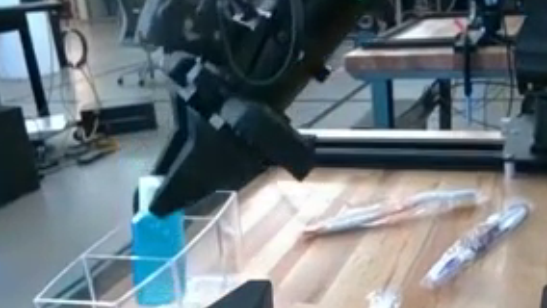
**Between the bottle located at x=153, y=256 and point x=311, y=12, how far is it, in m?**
0.188 m.

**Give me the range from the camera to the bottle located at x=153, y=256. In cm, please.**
42.2 cm.

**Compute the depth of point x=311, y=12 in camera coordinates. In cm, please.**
39.7 cm.

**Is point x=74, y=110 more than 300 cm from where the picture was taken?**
Yes.

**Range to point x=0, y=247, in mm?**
3026 mm.

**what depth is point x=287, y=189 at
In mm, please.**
747 mm.

